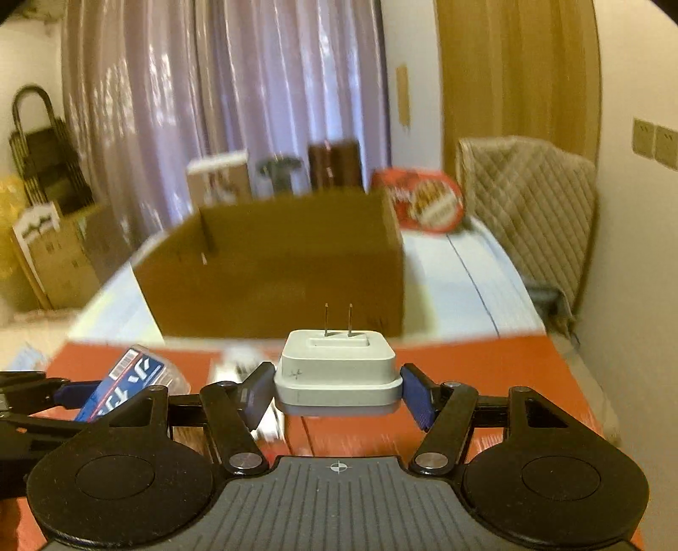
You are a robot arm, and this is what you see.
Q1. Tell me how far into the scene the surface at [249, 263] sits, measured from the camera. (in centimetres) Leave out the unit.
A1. 32.9

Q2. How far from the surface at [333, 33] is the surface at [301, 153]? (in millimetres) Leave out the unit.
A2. 622

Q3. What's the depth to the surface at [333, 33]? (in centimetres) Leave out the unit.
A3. 107.0

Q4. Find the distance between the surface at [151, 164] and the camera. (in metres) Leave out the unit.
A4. 1.405

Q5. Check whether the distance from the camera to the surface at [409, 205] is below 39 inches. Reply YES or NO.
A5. YES.

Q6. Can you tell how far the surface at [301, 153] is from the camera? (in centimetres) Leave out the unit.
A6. 141.9

